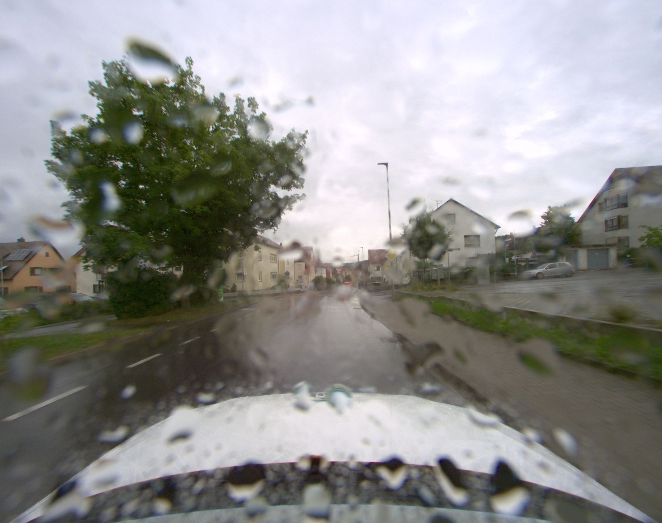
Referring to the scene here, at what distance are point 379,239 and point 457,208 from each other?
23.8 meters

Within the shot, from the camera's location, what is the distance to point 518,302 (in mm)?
9063

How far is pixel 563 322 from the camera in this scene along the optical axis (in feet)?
18.1

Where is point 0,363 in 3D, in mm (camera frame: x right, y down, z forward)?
(-5859, 1781, 5026)

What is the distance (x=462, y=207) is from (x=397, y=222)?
23.5m

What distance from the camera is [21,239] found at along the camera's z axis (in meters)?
42.0

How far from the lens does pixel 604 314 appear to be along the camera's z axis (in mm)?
5406

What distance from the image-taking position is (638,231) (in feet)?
129

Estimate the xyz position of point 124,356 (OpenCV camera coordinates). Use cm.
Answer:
(-834, 377, 1165)

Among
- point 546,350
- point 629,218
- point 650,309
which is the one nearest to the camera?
point 546,350

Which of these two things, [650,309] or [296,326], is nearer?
[650,309]

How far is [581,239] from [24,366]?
67412 millimetres

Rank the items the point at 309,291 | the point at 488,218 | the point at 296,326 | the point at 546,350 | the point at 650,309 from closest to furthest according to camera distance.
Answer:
the point at 546,350 < the point at 650,309 < the point at 296,326 < the point at 488,218 < the point at 309,291

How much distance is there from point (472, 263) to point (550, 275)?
372 inches

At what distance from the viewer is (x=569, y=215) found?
47.7 m

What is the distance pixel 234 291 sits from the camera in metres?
35.1

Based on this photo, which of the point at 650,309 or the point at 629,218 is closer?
the point at 650,309

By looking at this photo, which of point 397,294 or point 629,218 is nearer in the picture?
point 397,294

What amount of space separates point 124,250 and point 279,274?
38225 mm

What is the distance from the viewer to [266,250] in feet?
143

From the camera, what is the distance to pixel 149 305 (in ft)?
40.8

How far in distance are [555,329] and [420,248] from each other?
1438cm

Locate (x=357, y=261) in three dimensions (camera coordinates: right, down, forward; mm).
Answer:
(1525, 22, 18268)
